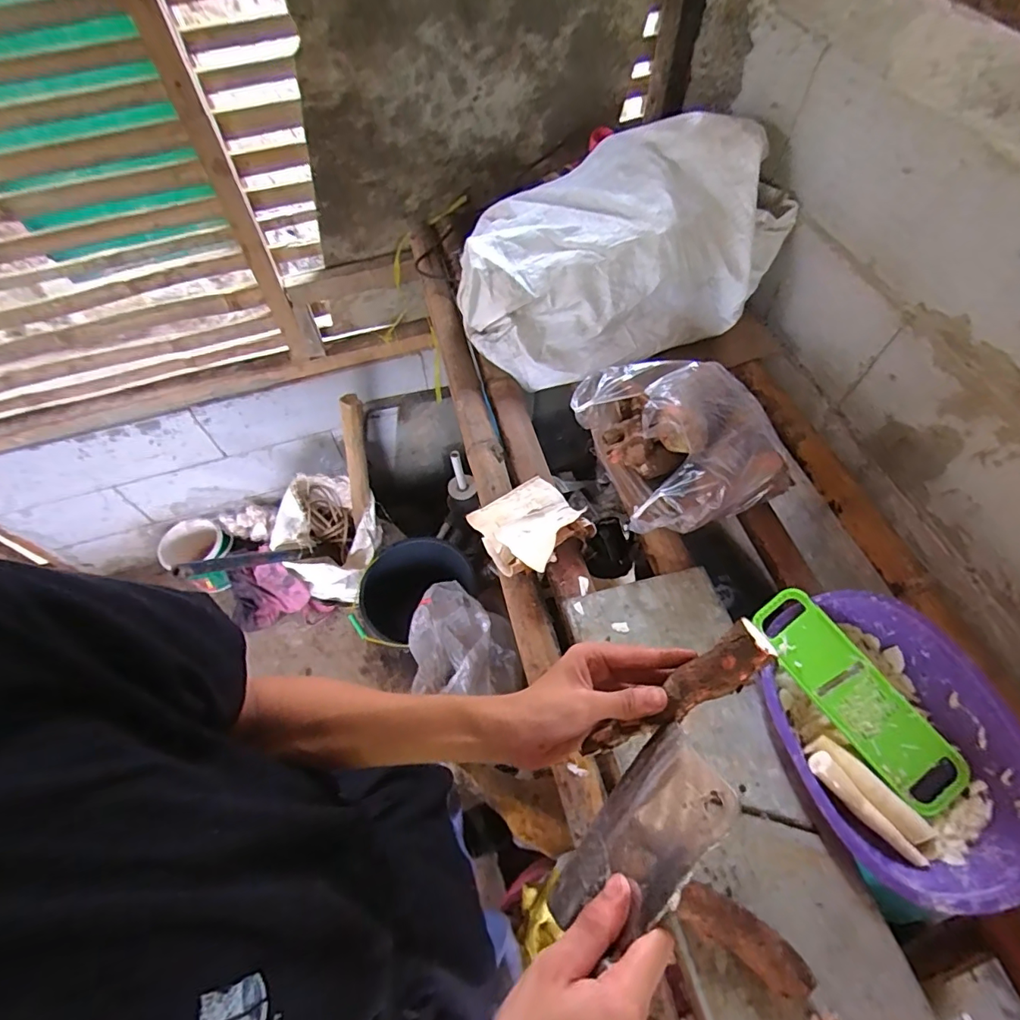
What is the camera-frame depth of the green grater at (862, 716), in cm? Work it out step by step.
Opposite edges: (766, 604), (954, 802)
True span across the view: about 31.4 cm
Span in the image = sqrt((954 - 766)^2 + (802 - 604)^2) = 273 px
Focal length: about 500 px
Depth = focal length * true span / span in the image = 500 * 31.4 / 273 = 57.5 cm
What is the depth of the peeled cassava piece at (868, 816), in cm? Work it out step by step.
Opposite edges: (811, 754), (921, 868)
True span across the view: about 16.7 cm
Span in the image = sqrt((921 - 811)^2 + (868 - 754)^2) = 158 px
Depth = focal length * true span / span in the image = 500 * 16.7 / 158 = 52.8 cm
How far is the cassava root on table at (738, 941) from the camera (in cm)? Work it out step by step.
Opposite edges: (683, 892), (813, 990)
True span across the view: about 15.3 cm
Span in the image = sqrt((813 - 683)^2 + (990 - 892)^2) = 163 px
Depth = focal length * true span / span in the image = 500 * 15.3 / 163 = 46.9 cm
